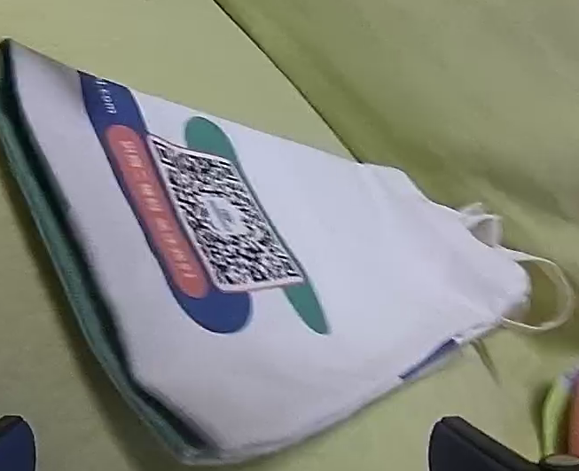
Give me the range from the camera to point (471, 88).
63.4 cm
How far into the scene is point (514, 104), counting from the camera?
62.8 cm
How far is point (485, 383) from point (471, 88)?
28.5 cm
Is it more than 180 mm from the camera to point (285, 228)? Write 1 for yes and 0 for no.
1
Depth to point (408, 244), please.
42.2 cm
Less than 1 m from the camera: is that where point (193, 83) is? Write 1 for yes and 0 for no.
1
